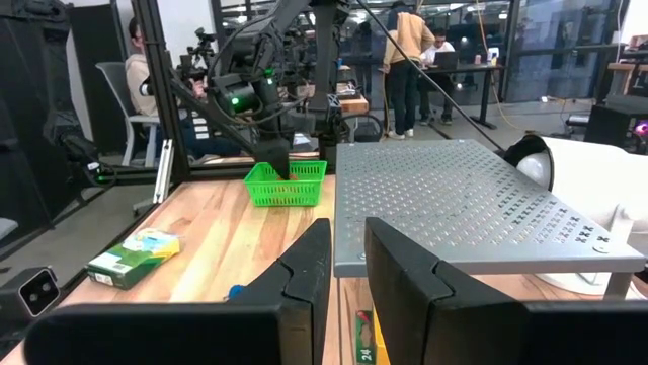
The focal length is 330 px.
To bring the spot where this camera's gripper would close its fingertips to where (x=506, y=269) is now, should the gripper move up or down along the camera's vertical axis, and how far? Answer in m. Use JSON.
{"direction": "down", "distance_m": 0.043}

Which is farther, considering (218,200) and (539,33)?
(539,33)

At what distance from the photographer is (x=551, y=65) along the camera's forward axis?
3.799m

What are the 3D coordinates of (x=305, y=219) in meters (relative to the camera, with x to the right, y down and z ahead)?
(-0.030, 0.065, 0.586)

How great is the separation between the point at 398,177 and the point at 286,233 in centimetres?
23.4

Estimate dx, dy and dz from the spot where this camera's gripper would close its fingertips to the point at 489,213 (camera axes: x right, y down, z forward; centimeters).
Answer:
(14.0, 0.9, 18.7)

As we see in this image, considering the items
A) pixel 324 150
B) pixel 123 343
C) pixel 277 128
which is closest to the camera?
pixel 123 343

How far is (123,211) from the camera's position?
2.645 metres

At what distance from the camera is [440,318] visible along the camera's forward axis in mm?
57

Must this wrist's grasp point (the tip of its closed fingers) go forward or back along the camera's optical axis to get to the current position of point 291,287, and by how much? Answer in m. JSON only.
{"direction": "back", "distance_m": 0.046}

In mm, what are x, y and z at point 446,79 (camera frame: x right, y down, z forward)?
(1397, -1167, 3723)

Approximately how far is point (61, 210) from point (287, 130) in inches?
113.77

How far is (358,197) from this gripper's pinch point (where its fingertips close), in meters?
0.234

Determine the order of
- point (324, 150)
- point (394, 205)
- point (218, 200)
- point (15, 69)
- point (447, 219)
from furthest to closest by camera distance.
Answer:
point (15, 69) → point (324, 150) → point (218, 200) → point (394, 205) → point (447, 219)

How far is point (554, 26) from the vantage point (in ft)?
12.009

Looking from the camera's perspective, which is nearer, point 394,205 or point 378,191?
point 394,205

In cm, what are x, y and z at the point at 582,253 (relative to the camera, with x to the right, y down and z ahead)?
(18.4, 5.0, 23.1)

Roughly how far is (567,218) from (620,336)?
0.301 meters

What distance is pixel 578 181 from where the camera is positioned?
332 millimetres

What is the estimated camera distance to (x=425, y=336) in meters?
0.063

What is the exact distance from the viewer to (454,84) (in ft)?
12.705

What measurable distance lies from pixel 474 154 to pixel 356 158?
6.31 inches

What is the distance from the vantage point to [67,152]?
778 millimetres

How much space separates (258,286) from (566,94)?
16.047ft

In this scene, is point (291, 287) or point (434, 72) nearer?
point (291, 287)

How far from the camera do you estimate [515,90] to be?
398.6 cm

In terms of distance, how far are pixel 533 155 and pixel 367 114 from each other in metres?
1.415
